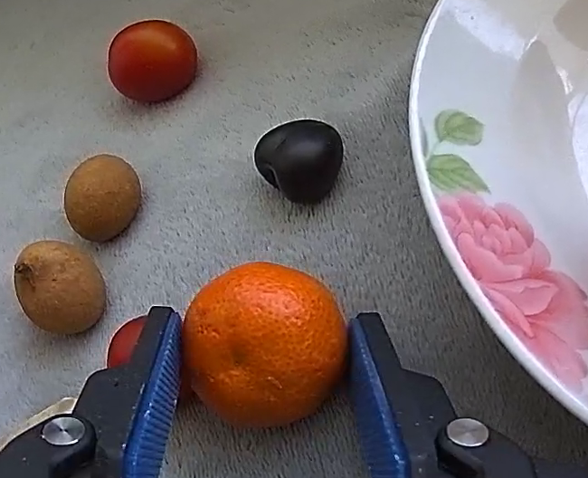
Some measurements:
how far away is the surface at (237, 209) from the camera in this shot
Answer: Approx. 164 millimetres
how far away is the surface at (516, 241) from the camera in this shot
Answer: Approx. 110 millimetres
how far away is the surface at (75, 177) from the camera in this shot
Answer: Approx. 167 millimetres
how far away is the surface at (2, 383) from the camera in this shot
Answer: Approx. 158 millimetres
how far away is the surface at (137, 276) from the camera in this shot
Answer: Approx. 163 millimetres
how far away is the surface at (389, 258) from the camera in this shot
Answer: Approx. 142 millimetres
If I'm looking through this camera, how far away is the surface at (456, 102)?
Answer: Approx. 127 millimetres
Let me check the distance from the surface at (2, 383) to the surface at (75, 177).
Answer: Approx. 72 millimetres
